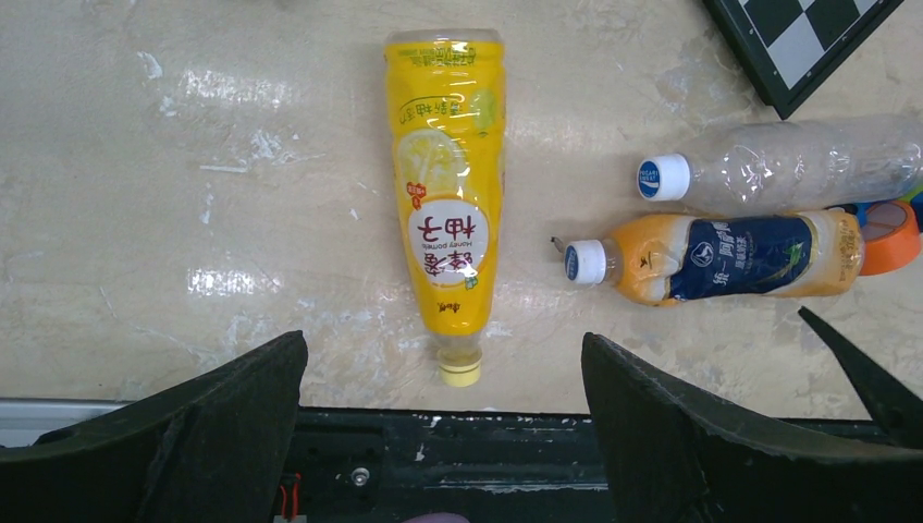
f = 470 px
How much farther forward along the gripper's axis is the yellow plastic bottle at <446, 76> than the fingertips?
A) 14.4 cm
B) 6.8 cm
A)
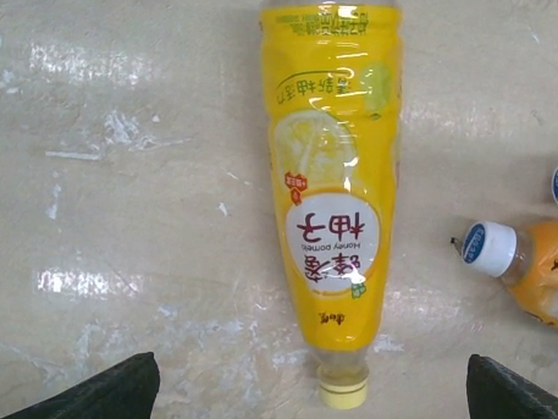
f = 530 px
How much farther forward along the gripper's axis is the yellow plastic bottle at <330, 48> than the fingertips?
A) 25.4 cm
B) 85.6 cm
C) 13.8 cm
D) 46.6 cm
C)
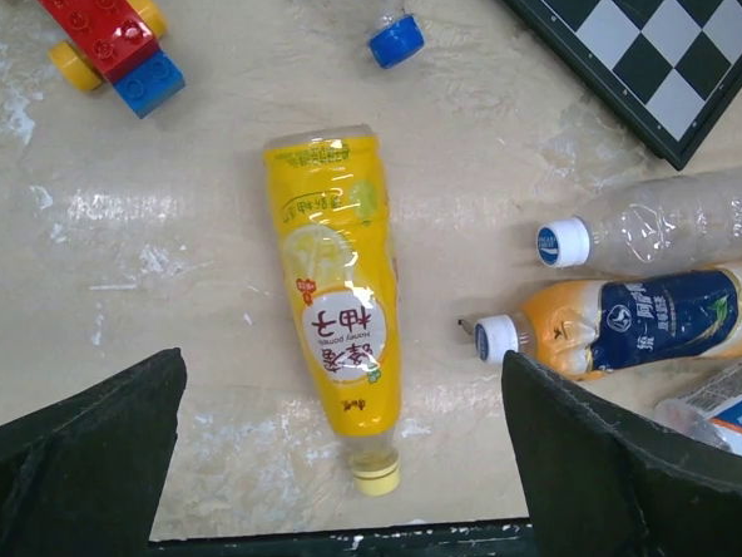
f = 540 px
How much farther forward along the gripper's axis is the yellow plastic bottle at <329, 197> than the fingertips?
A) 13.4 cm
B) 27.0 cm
A)
